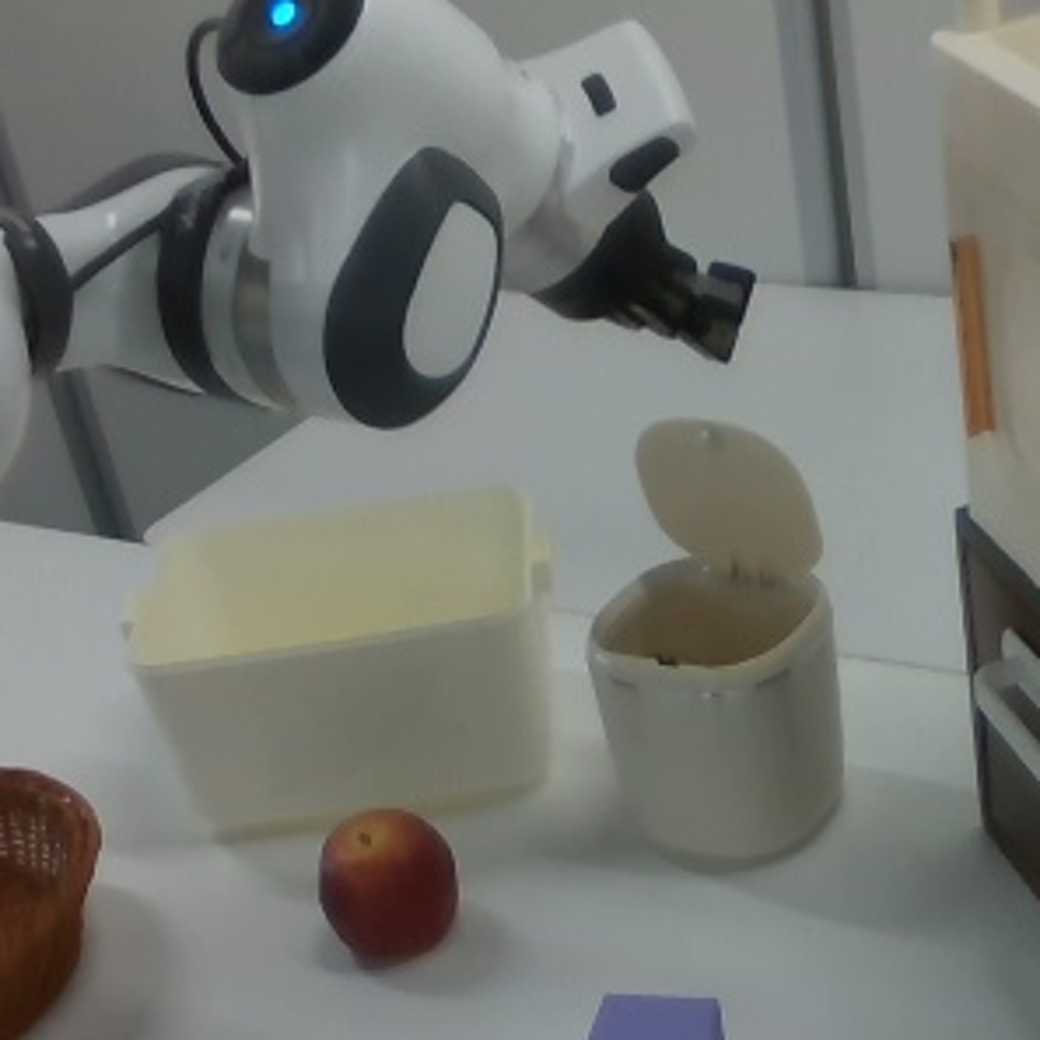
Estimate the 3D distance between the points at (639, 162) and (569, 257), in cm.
5.3
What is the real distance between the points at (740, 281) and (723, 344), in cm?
8.9
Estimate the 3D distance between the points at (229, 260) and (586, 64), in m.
0.192
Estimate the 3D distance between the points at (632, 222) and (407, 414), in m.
0.170
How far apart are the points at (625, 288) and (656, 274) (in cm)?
1.9
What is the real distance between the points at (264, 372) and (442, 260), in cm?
8.7
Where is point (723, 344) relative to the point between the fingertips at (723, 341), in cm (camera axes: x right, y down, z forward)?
0.0, 0.6, -2.0
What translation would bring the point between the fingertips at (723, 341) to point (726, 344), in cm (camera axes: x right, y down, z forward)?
0.2, 0.6, -2.1
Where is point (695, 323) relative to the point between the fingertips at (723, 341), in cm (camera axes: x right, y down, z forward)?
-1.3, 0.2, -5.3
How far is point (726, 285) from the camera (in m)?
1.029
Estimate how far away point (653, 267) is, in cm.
100.4
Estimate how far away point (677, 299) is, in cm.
103.2
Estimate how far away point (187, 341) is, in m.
0.875
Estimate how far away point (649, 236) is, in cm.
99.5
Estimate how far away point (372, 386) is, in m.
0.852
